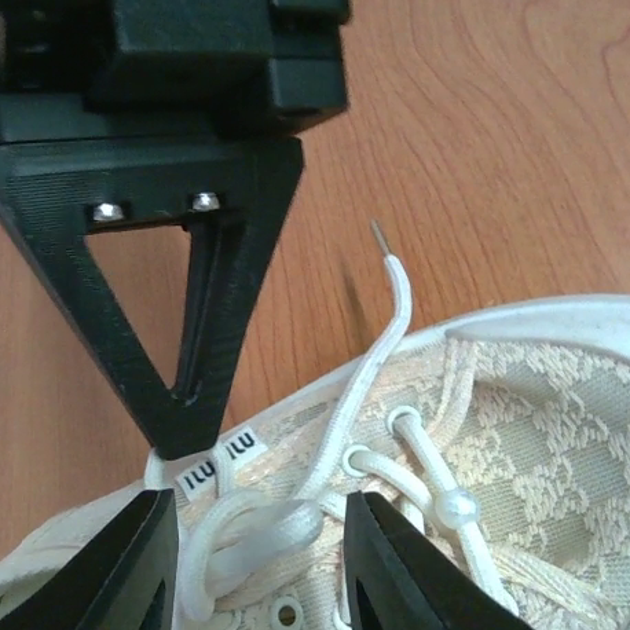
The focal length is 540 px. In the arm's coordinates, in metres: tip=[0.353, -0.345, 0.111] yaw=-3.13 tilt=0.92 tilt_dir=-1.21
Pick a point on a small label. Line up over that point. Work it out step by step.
Small label: at (244, 446)
Going straight down, the gripper lands at: (325, 536)
Error right in the image ≈ -0.023 m
Error up in the image ≈ 0.023 m
Image right, in the arm's axes = (cos(yaw), sin(yaw)) = (cos(-3.13), sin(-3.13)) = (-1.000, -0.012)
Image up, in the arm's axes = (-sin(yaw), cos(yaw)) = (0.012, -1.000)
Move = error right * image right + error up * image up = -0.023 * (-1.000, -0.012) + 0.023 * (0.012, -1.000) = (0.023, -0.023) m
Target = tip + move = (0.353, -0.345) + (0.023, -0.023) = (0.376, -0.368) m
Distance to move = sqrt(0.023^2 + (-0.023)^2) = 0.033 m
Lined up before moving (within 0.02 m)? 0.033 >= 0.02, so no
